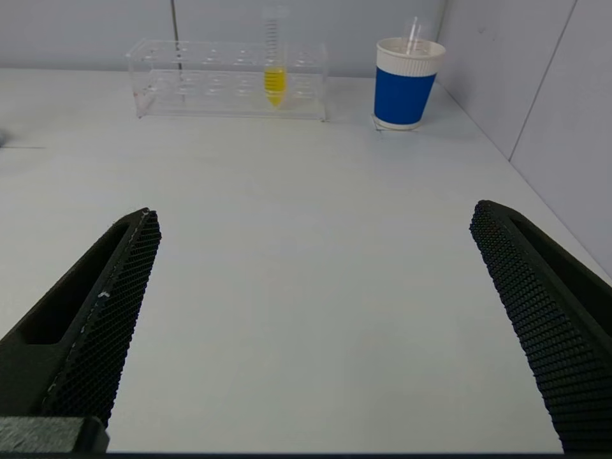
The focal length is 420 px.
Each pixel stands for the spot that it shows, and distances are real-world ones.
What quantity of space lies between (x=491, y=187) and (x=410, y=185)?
3.22 inches

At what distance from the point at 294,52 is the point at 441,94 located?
0.23 metres

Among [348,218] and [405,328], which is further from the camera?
[348,218]

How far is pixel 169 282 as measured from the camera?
0.29 m

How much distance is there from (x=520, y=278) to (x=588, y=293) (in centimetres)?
1.4

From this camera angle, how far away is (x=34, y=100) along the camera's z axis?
0.53 meters

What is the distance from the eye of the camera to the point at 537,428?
22.3 cm

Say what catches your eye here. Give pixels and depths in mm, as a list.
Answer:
- yellow tube (274, 83): 502 mm

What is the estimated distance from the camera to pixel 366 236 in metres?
0.34

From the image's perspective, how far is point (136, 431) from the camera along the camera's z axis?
204 millimetres

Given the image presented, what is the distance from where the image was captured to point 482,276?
1.028ft

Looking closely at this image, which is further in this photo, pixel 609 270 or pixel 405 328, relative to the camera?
pixel 609 270

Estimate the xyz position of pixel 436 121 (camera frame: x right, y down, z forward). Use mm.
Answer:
(166, -139, 543)

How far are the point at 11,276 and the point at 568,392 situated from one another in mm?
329

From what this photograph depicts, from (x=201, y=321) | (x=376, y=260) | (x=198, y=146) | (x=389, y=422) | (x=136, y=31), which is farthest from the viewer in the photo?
(x=136, y=31)

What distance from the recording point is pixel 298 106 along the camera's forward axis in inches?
21.42

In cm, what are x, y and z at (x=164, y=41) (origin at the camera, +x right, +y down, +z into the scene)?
(-21.9, -29.1, 63.2)

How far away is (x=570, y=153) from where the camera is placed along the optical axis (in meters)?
0.37
